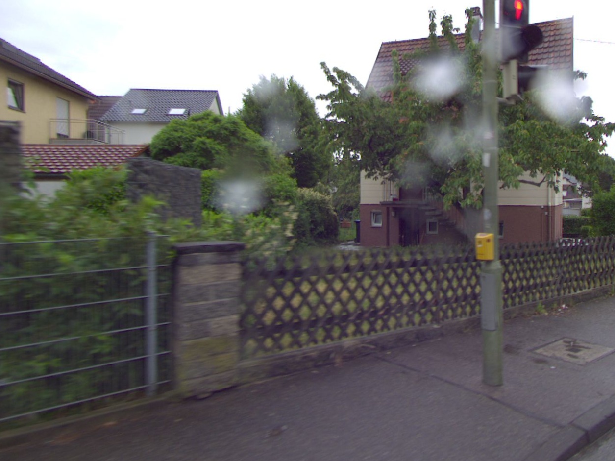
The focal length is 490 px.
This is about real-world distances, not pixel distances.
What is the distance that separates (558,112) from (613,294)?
5.68m

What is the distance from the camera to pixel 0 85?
846 inches

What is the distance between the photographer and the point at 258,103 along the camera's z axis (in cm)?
2645

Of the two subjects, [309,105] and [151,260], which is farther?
[309,105]

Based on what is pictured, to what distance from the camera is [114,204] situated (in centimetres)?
368

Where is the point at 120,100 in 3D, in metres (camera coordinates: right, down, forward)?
(-13.97, -9.51, 38.29)

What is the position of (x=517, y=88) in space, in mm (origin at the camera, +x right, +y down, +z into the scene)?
(1685, -1094, 3703)

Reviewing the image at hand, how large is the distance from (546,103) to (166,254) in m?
10.9

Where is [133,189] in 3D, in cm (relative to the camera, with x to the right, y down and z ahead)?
(-157, -37, 465)

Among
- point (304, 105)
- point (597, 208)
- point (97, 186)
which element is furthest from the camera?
point (304, 105)

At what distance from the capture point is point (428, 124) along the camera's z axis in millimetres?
12717

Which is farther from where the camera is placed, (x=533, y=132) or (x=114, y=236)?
(x=533, y=132)

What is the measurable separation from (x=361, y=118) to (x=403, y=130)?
87.2 inches

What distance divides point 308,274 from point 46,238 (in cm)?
703

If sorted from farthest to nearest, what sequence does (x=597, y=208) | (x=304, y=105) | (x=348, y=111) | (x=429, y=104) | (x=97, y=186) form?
(x=304, y=105)
(x=597, y=208)
(x=348, y=111)
(x=429, y=104)
(x=97, y=186)

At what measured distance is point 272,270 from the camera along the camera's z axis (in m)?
9.46

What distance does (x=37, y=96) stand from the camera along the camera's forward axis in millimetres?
24230

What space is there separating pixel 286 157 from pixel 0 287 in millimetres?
22873

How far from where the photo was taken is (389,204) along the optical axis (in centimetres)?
1783

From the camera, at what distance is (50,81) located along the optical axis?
2457 centimetres

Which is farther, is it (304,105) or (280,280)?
(304,105)

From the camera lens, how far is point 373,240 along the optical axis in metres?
19.5

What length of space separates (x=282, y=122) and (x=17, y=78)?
1190 centimetres
